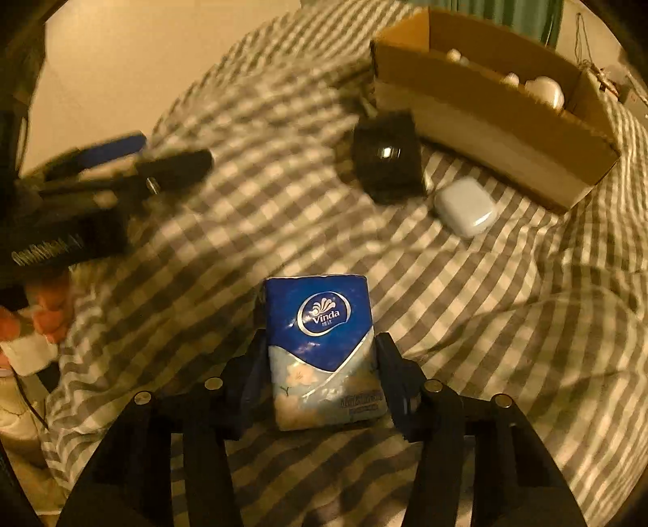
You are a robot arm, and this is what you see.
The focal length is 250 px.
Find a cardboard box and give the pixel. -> x=498, y=130
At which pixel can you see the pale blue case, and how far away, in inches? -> x=466, y=207, 6.8 in
